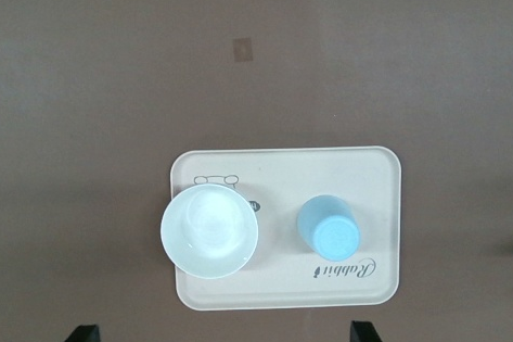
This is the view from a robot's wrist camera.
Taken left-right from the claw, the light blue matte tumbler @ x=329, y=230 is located 9.7 centimeters right.
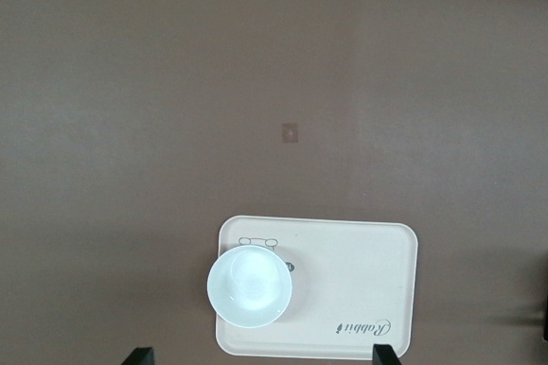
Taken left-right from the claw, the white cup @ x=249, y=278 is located 5.0 centimeters left.
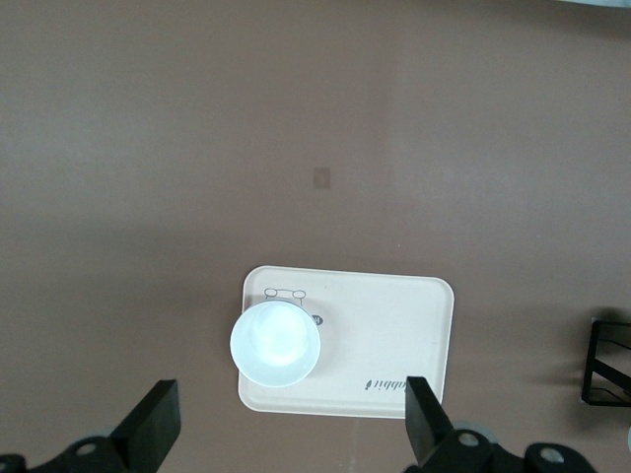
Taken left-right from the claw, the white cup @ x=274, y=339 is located 5.3 centimeters left.
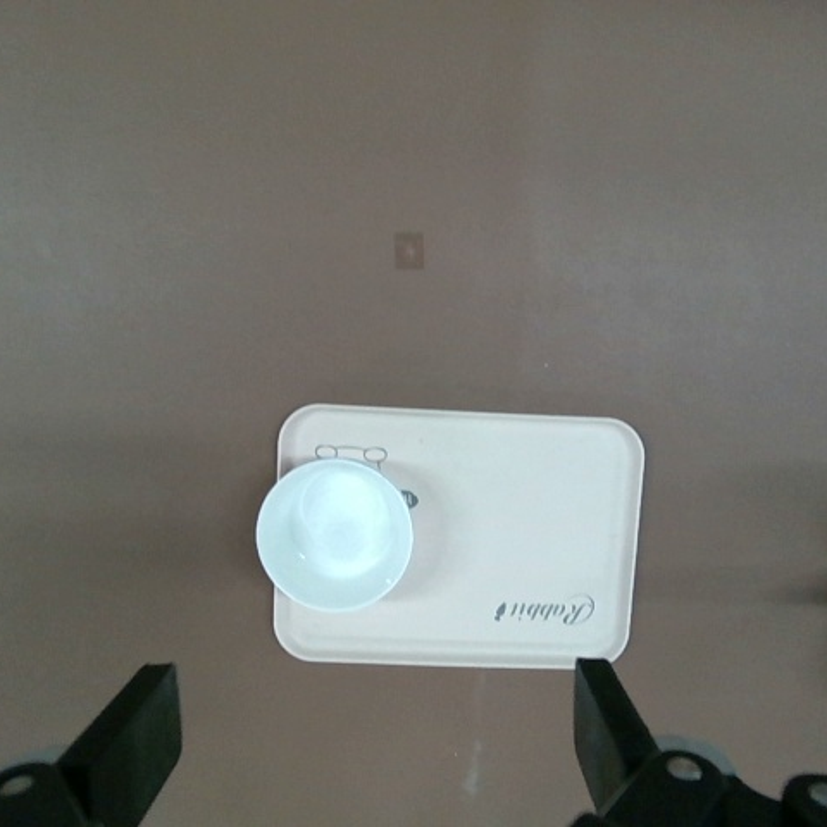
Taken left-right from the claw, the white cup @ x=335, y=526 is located 6.2 centimeters left.
